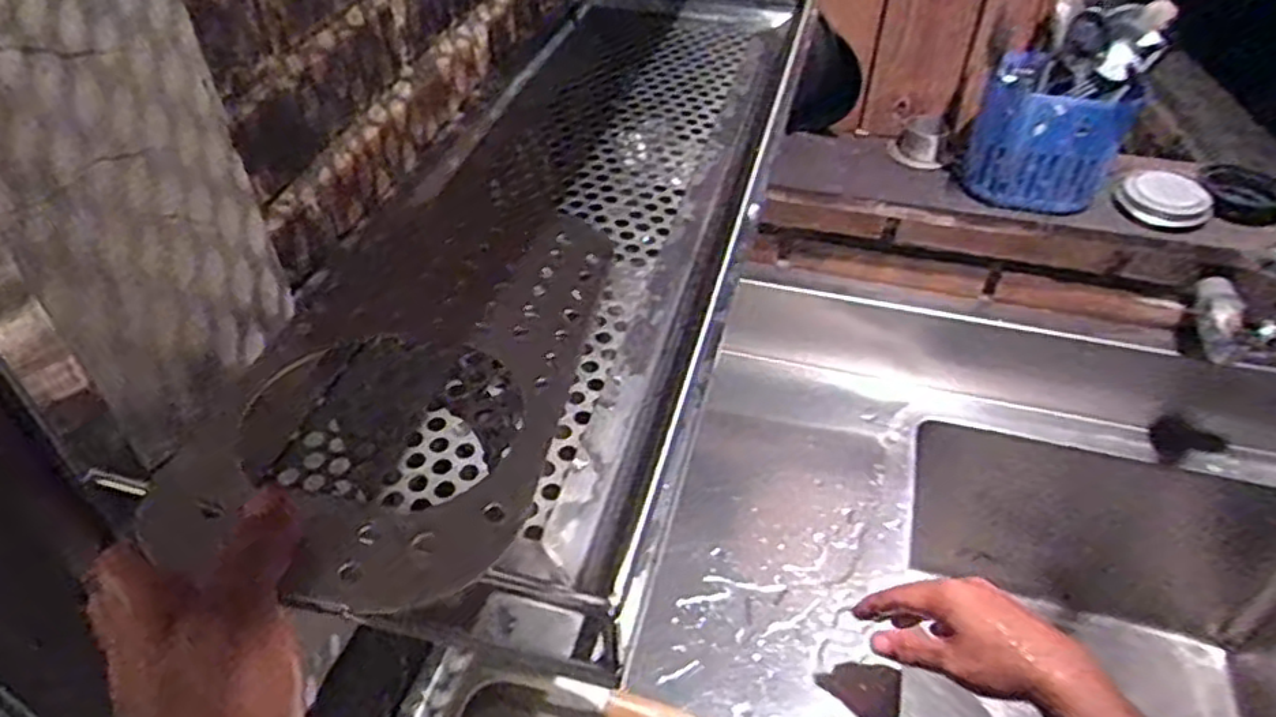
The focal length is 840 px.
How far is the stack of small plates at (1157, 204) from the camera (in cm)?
85.8
